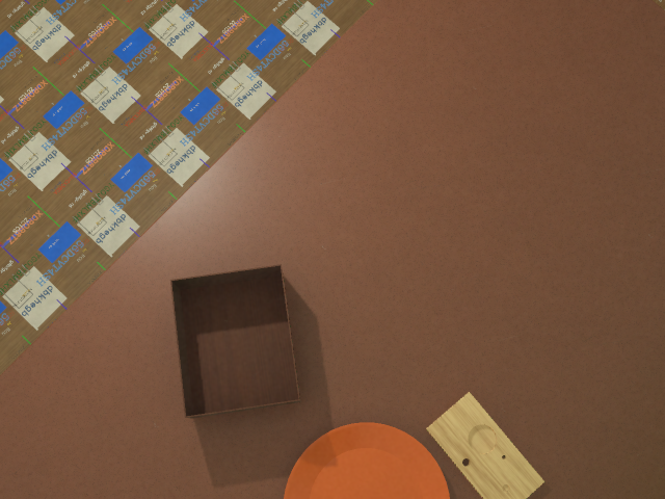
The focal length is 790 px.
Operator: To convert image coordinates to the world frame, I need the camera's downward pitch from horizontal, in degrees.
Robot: 77
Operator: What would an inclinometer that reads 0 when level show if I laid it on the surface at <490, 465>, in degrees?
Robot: 0
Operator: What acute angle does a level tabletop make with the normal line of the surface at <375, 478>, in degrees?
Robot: 90
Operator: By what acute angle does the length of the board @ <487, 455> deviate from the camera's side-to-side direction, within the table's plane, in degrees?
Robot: 51
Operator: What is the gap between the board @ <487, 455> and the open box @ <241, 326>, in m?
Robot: 0.164
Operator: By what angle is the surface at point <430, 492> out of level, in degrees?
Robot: 21
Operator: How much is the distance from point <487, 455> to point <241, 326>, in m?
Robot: 0.356
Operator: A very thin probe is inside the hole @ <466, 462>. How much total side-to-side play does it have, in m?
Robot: 0.010
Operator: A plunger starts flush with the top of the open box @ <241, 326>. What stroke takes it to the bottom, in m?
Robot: 0.069
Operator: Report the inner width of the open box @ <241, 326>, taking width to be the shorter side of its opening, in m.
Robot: 0.135
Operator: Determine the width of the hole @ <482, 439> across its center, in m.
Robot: 0.037
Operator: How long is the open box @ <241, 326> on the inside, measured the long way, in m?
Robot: 0.166
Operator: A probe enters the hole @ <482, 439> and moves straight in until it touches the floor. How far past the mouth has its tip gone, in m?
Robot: 0.005
